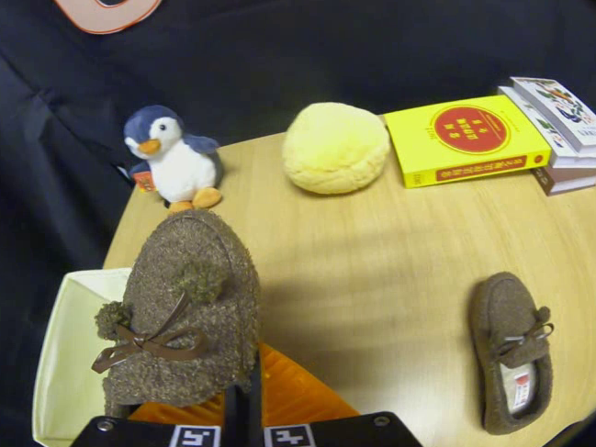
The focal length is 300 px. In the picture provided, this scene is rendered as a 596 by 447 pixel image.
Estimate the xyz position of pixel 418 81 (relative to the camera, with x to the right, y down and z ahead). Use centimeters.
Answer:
(27.6, -34.7, 55.2)

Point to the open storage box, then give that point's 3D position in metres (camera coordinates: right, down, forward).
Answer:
[66,358], at (-0.248, 0.177, 0.229)

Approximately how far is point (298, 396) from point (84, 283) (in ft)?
1.047

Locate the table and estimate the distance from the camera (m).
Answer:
(383, 248), 0.407 m

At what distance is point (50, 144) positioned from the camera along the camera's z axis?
62.2cm

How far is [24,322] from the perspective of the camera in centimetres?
49.3

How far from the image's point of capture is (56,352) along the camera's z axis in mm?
218

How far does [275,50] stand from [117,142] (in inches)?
23.09

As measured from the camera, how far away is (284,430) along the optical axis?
6.4 cm

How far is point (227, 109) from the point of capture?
67.1 cm

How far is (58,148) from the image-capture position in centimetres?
64.7

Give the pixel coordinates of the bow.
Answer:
[149, 340]

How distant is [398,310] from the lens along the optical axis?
350 millimetres

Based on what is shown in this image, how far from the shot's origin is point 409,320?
339 mm

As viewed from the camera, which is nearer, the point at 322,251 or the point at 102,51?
the point at 322,251

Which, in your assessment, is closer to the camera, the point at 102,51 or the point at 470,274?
the point at 470,274

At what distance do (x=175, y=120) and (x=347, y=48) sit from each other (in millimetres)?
380

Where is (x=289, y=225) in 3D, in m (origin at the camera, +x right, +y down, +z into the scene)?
(-0.012, 0.003, 0.469)

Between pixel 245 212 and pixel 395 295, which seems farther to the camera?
pixel 245 212

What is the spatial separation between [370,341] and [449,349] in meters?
0.102
